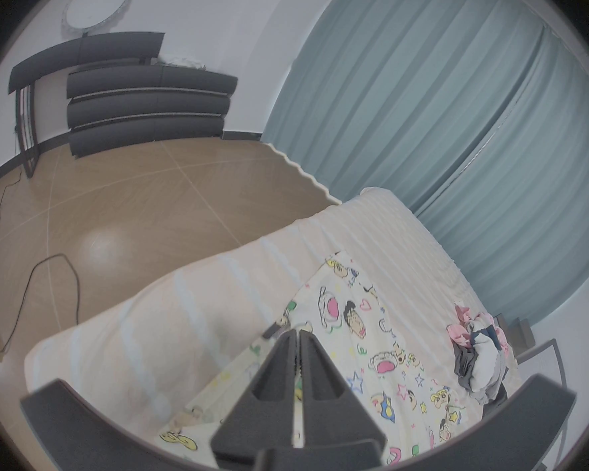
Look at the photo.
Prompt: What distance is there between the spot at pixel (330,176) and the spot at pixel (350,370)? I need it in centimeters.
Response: Taking depth into account, the spot at pixel (330,176) and the spot at pixel (350,370) are 152.4 cm apart.

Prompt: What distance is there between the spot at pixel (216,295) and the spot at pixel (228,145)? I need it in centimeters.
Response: Taking depth into account, the spot at pixel (216,295) and the spot at pixel (228,145) are 155.0 cm apart.

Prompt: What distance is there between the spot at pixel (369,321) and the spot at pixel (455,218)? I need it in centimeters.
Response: Taking depth into account, the spot at pixel (369,321) and the spot at pixel (455,218) are 128.6 cm apart.

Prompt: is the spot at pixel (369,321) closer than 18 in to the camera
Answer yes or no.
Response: Yes

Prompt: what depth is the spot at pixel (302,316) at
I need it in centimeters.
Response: Seen from the camera, the spot at pixel (302,316) lies at a depth of 21.7 cm.

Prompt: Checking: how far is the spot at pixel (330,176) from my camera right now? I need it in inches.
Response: The z-distance from the camera to the spot at pixel (330,176) is 59.2 in.

